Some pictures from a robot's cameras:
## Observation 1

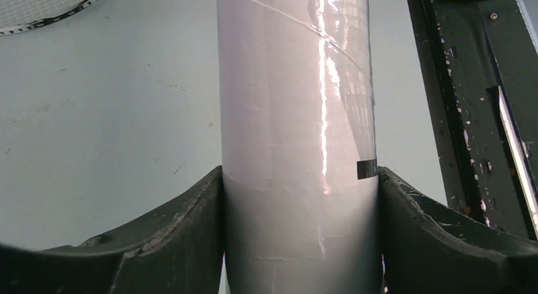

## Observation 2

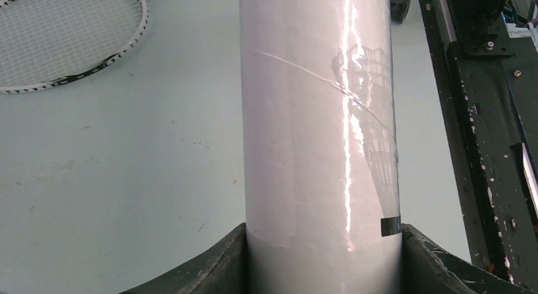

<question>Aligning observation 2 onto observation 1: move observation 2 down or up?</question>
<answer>Up.</answer>
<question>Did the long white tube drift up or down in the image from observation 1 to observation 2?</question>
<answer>Down.</answer>
